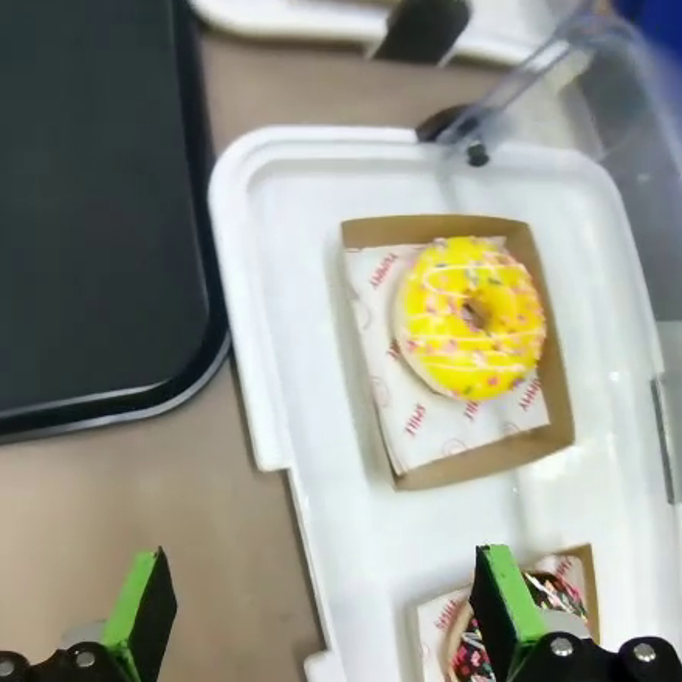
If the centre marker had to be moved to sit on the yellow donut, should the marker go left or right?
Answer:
right
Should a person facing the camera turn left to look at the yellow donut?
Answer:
yes
